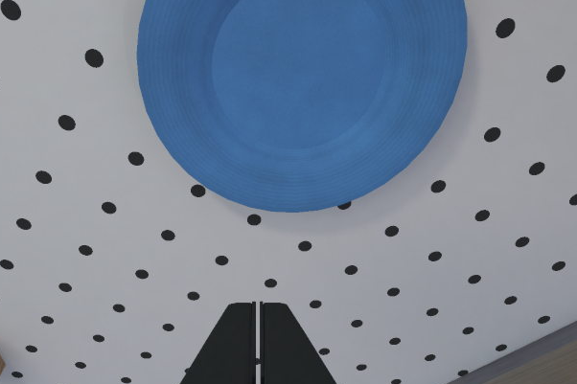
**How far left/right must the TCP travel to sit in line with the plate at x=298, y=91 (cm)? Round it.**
right: 2

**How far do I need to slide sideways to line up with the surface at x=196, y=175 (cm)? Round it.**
left: 3

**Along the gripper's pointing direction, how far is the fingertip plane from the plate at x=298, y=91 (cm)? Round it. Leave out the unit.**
13

